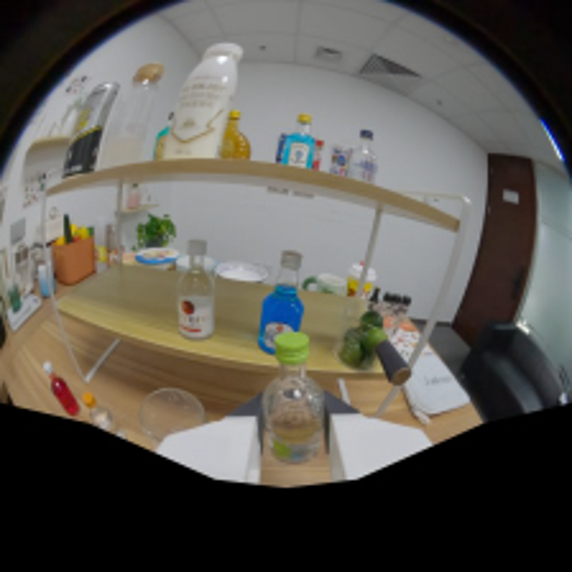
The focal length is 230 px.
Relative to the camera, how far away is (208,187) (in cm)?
176.3

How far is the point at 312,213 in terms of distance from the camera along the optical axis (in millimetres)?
1886

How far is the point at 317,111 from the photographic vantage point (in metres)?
1.510

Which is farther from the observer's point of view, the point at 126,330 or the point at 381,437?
the point at 126,330

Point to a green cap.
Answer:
[292,348]

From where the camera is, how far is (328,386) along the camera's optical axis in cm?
38.7

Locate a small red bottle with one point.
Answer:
(62, 389)

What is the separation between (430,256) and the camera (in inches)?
80.79

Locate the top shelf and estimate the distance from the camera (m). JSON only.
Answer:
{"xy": [384, 197], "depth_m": 0.143}

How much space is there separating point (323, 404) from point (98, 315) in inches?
10.71

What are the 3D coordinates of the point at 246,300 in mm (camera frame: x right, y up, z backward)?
(-57, -18, -316)

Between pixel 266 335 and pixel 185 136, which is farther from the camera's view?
pixel 266 335

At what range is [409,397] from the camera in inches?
13.66

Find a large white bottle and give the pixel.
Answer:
(208, 100)

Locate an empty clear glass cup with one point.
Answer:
(172,412)

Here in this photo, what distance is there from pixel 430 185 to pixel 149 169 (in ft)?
8.108

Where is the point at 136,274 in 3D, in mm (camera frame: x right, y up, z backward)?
(-261, 23, -327)

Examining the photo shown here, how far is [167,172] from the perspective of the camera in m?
0.133

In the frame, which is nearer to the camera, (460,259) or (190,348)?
(190,348)

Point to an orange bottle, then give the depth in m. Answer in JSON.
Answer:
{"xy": [233, 136], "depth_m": 0.231}

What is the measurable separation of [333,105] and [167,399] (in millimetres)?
2266

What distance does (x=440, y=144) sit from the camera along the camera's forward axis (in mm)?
1558

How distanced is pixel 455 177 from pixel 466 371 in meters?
2.039
